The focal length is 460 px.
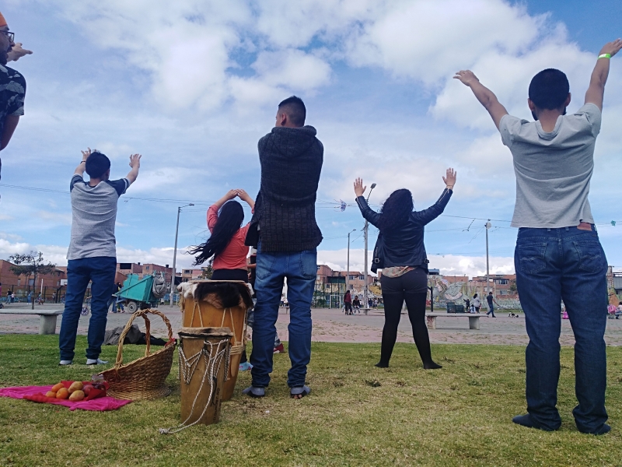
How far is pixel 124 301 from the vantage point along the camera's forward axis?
25.4 metres

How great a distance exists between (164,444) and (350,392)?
1.65 metres

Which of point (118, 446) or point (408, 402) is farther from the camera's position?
point (408, 402)

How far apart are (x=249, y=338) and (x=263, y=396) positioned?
17.8ft

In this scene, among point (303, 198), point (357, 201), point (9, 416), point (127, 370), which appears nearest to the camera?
point (9, 416)

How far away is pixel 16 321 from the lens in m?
14.7

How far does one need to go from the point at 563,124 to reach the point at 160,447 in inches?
111

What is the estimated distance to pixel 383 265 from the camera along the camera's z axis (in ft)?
17.1

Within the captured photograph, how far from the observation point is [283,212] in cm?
366

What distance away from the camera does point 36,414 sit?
2590 mm

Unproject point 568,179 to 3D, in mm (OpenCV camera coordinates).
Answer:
(1551, -325, 2740)

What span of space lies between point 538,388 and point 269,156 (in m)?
2.49

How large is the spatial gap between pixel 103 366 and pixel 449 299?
3855 cm

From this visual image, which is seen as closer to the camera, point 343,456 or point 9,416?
point 343,456

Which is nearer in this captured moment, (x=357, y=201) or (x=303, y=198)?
(x=303, y=198)

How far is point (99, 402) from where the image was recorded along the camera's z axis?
114 inches

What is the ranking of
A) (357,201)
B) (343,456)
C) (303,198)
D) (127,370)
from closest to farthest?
(343,456) → (127,370) → (303,198) → (357,201)

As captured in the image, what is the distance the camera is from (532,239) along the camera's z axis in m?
2.74

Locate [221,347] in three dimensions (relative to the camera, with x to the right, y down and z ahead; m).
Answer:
(-0.52, 0.66, 2.64)

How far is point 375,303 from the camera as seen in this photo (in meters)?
57.1

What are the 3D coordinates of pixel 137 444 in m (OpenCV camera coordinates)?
(-0.80, 0.98, 2.11)

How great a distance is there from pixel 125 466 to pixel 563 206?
2.64 m

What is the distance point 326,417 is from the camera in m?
2.65
